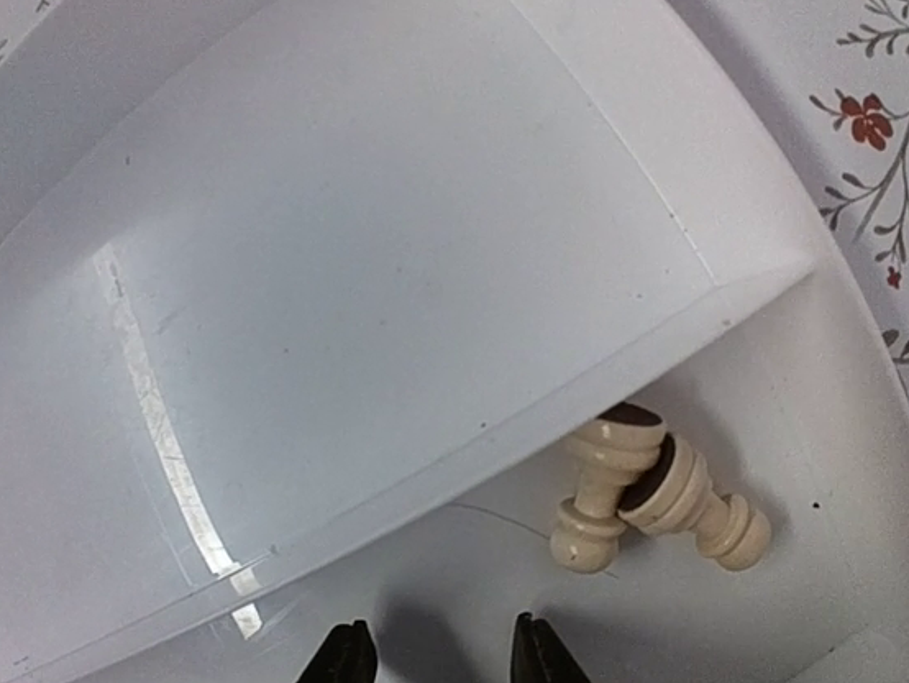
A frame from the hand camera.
Input: what's the side-to-side gap from the fingers to the pawn near <616, 445>
(a) left 2.6 cm
(b) right 2.6 cm
Output: (b)
Input: Which direction, up or down in its own view, must the hand go to point right at the pawn near <616, 445>?
(a) up
(b) down
Output: (a)
